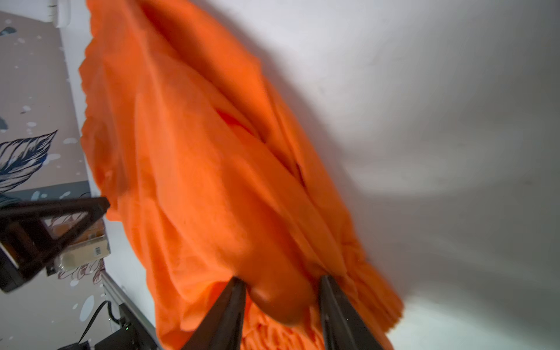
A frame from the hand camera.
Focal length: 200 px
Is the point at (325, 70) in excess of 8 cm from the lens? Yes.
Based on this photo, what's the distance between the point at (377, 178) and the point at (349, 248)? 4.0 cm.
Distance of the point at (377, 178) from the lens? 10.0 cm.
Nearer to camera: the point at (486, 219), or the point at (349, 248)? The point at (486, 219).
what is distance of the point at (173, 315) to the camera 19.0 cm.
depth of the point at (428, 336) 9.8 cm.
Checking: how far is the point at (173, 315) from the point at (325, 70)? 23.6 cm.
